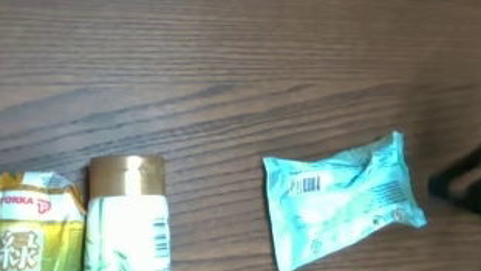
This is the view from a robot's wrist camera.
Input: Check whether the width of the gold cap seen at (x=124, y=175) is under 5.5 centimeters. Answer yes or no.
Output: yes
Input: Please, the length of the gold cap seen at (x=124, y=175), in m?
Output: close to 0.047 meters
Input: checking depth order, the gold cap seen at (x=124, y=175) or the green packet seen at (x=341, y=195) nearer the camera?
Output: Looks like the gold cap.
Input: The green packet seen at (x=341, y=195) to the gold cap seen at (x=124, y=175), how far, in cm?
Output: I'd say 18.2 centimeters.
